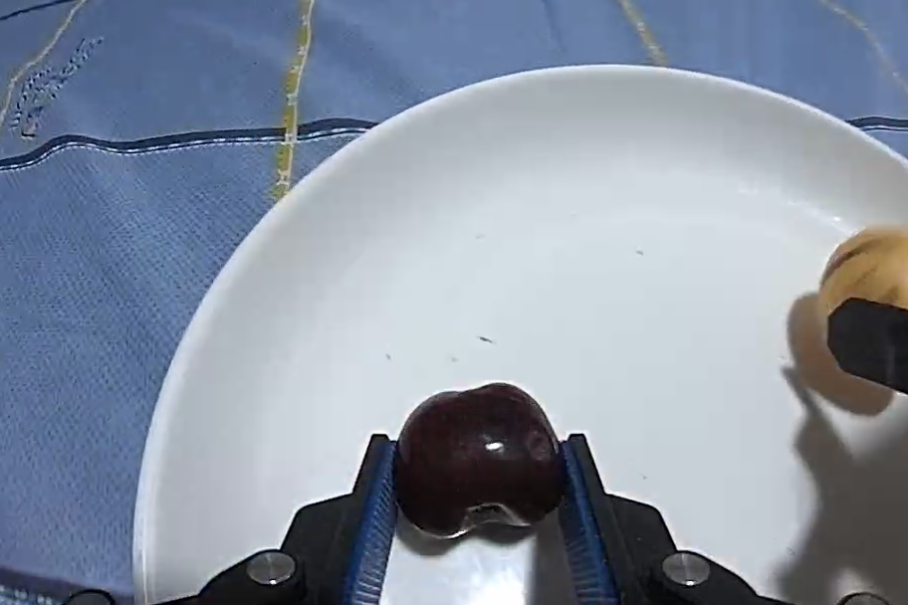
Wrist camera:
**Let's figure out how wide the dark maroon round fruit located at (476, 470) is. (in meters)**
0.03

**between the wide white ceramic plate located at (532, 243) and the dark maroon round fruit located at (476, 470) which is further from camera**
wide white ceramic plate

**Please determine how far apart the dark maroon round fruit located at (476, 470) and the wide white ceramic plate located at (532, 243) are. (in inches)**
3

